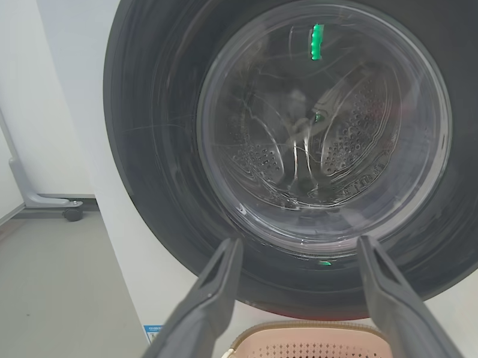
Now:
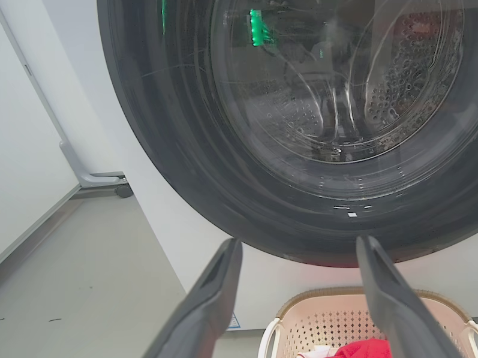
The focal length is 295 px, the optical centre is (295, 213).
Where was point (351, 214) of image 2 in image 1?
[305, 257]
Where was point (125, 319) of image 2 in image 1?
[66, 351]
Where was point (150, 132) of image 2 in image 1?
[133, 173]
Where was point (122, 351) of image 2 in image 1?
out of view
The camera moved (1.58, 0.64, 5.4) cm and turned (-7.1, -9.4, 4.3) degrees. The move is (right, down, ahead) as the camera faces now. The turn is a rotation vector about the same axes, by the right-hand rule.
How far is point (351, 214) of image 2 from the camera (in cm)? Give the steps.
Same point in image 1: (305, 257)
Lens distortion: small
Corrected for the turn = (305, 257) rotated by (7.1, 9.4, -4.3) degrees = (356, 218)
Parallax in x = 356 − 351 = 5 px, too small to triangulate
Estimated depth ≈ 35.8 cm
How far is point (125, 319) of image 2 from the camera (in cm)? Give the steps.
Same point in image 1: (66, 351)
Lens distortion: too large to triangulate
Estimated depth ≈ 54.7 cm
